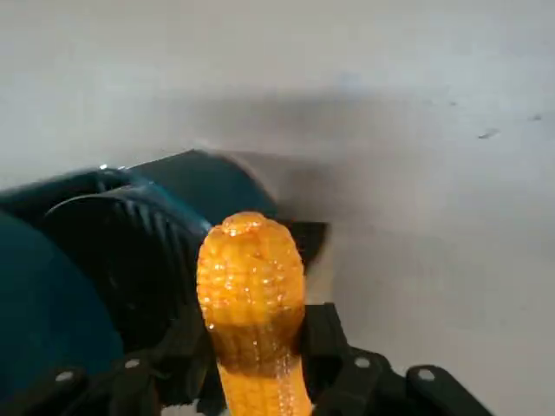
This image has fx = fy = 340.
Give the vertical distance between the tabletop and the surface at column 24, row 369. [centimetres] It's 19.5 cm up.
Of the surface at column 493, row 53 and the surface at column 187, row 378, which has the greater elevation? It's the surface at column 187, row 378.
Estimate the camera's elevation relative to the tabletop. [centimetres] The camera is at 30.5 cm.
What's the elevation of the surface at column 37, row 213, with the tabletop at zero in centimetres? Its height is 11.3 cm.
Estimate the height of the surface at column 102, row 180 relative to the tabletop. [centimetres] Its height is 3.1 cm.
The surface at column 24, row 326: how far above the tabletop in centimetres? Its height is 18.3 cm.
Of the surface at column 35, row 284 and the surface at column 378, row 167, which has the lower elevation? The surface at column 378, row 167 is lower.
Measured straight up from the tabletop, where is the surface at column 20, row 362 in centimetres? Its height is 19.5 cm.
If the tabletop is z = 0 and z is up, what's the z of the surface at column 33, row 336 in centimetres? Its height is 18.2 cm.
